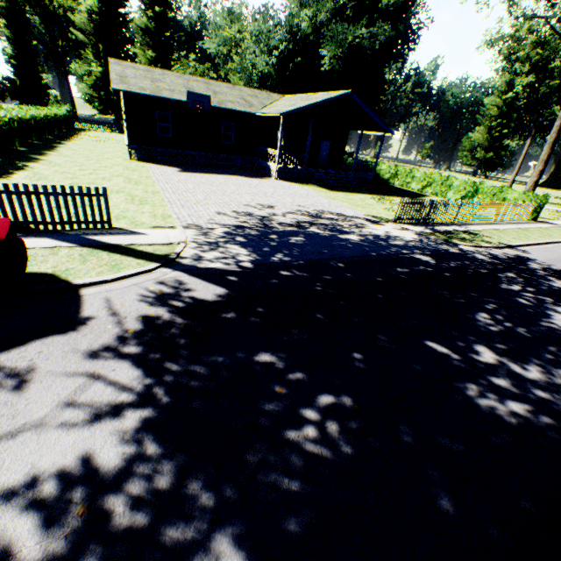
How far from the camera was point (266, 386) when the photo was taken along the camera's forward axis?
13.4 ft

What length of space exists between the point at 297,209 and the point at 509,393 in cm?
1158

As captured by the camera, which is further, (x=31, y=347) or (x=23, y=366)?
(x=31, y=347)

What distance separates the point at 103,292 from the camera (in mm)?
5664

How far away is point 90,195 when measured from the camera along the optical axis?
7961 millimetres

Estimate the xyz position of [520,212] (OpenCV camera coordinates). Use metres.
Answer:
(16.35, -4.63, 19.12)

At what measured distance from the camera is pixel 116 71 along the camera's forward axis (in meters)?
20.4

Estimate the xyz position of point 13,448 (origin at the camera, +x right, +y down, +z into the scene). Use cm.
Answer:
(-282, 177, 296)

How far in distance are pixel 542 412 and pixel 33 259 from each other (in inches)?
398

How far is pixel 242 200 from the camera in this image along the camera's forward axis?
1452 cm

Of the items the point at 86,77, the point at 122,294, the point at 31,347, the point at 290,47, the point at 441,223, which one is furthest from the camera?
the point at 86,77

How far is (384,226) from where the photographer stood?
44.1 feet

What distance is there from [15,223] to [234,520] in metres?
9.08

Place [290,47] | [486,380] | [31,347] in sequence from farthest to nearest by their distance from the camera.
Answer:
[290,47] → [486,380] → [31,347]

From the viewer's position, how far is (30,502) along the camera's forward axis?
8.46 ft

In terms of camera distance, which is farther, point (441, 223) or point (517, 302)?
point (441, 223)

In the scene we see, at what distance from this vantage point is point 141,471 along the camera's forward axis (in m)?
2.92

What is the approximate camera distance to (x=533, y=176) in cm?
2159

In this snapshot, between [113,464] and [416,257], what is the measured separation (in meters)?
10.1

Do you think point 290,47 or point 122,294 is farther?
point 290,47

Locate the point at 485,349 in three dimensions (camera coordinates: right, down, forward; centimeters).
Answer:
(412, 138, 564)

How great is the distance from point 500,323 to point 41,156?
25.3m

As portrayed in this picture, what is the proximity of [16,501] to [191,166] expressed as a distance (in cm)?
2395
